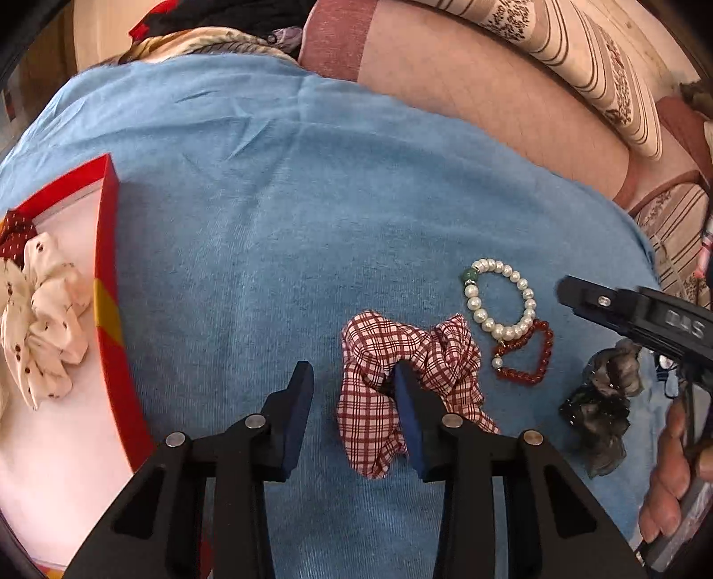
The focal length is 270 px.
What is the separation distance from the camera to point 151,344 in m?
0.109

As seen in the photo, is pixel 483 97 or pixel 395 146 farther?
pixel 483 97

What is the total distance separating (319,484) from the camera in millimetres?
103

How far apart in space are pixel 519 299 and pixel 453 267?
6.4 centimetres

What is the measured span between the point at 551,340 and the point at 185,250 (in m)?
0.263

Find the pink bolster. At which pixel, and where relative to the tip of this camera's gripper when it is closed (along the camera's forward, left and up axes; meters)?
(490, 103), offset (0.188, -0.221, 0.352)

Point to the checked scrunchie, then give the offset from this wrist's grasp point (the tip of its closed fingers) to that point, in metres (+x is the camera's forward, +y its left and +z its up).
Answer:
(379, 401), offset (-0.028, -0.010, -0.006)

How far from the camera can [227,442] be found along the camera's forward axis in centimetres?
6.4

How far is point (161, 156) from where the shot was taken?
16.0 cm

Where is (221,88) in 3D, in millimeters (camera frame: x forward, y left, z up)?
(224, 158, 249)

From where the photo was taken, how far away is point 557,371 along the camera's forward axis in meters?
0.165

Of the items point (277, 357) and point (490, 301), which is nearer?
point (277, 357)

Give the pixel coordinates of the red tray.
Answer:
[109, 285]

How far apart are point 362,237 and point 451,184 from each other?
0.117 m

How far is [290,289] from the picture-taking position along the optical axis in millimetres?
141

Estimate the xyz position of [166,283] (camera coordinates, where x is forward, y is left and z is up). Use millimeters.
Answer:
(124, 103, 8)

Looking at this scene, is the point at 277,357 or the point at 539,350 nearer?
the point at 277,357

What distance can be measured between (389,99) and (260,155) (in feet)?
0.789

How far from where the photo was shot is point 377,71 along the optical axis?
1.005ft

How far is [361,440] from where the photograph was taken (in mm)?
99
